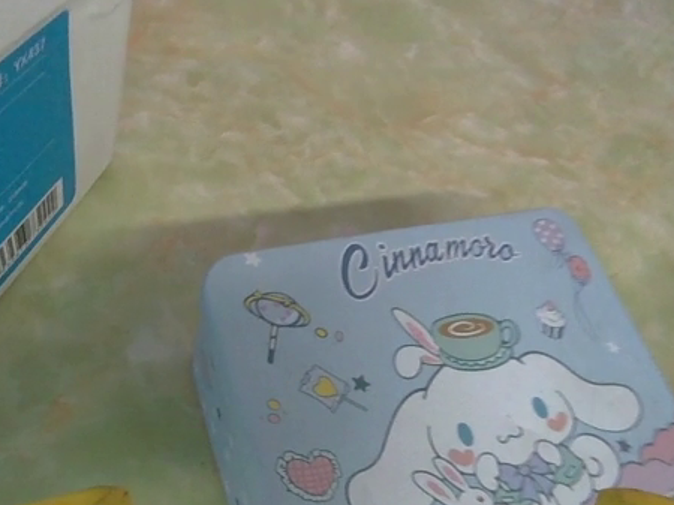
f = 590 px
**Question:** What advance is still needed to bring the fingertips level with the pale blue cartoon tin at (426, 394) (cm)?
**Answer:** 9.3 cm

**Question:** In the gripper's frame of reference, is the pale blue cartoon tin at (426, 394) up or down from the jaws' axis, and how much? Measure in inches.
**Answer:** 2.2 in down

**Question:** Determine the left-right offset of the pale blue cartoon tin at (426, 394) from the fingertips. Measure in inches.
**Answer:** 0.9 in to the right

